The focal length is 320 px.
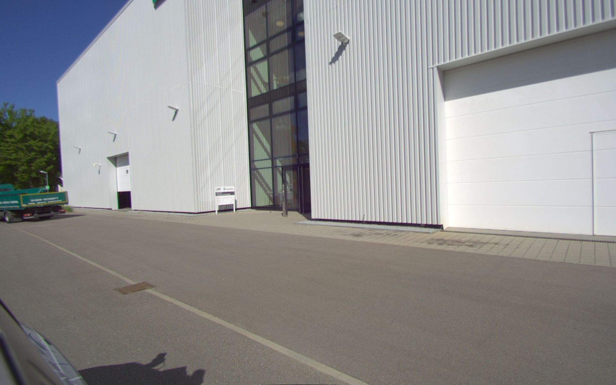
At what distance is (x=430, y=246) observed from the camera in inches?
277

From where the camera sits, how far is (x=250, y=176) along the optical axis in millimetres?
20367

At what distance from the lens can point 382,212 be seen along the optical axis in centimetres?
989

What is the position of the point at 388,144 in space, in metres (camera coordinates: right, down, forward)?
(2.58, -1.37, 9.70)

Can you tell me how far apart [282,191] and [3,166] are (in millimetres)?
49780

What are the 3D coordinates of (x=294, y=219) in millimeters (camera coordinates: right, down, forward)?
(-367, 1207, 13932)

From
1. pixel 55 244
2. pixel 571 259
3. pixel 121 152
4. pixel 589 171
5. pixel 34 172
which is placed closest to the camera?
pixel 571 259

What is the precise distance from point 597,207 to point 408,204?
13.5ft

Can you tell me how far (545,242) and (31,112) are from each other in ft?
218

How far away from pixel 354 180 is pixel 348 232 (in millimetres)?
1864

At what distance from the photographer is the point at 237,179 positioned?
1971 centimetres

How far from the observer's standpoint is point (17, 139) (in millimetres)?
46279

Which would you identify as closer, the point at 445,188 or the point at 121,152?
the point at 445,188

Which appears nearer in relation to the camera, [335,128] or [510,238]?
[510,238]

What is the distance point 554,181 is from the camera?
757 cm

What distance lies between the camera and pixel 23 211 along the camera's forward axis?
1914 centimetres

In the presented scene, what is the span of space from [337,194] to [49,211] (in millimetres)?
20072

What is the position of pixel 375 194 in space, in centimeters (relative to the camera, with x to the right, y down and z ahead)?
(226, 10, 1004)

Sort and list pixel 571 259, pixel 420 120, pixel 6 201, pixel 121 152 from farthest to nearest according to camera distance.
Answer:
pixel 121 152
pixel 6 201
pixel 420 120
pixel 571 259

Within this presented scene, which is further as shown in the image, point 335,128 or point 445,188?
point 335,128

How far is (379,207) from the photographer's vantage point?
32.6 ft

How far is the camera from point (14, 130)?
48387 millimetres

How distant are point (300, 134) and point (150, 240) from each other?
951 centimetres
